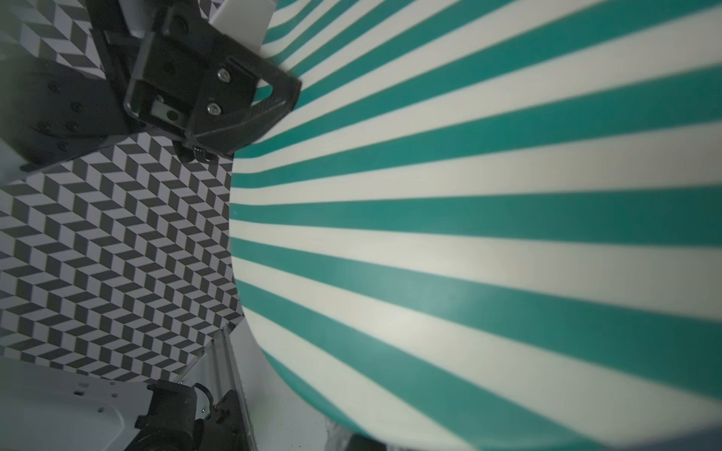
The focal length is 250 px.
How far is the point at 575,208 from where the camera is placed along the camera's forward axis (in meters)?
0.046

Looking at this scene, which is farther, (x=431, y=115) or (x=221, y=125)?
(x=221, y=125)

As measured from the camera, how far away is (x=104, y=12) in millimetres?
186

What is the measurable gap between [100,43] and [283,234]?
0.235 metres

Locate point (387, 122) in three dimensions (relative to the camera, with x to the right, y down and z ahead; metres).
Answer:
(0.005, -0.033, 0.081)

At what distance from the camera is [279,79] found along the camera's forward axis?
136 mm

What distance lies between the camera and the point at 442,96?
0.068 metres

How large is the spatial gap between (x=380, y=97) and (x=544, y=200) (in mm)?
61

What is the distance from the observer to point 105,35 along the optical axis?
19.2cm

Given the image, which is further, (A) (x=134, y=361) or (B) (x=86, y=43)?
(A) (x=134, y=361)

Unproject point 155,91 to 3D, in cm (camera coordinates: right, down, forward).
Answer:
(-13.4, -8.1, 15.7)

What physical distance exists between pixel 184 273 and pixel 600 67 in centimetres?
68.4

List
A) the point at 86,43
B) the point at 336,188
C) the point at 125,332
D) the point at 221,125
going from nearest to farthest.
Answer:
1. the point at 336,188
2. the point at 221,125
3. the point at 86,43
4. the point at 125,332

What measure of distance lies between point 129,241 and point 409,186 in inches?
24.81

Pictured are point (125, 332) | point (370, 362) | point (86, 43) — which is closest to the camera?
point (370, 362)

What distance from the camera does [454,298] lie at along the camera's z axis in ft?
0.177

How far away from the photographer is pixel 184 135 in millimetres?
169

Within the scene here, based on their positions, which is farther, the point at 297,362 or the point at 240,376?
the point at 240,376

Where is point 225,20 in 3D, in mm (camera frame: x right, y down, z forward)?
(-96, -129, 165)

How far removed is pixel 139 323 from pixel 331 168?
2.193 ft

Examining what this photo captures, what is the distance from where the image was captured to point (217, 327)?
0.618 meters

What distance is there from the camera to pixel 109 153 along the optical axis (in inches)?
17.17

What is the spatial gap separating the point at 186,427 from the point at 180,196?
0.393 metres
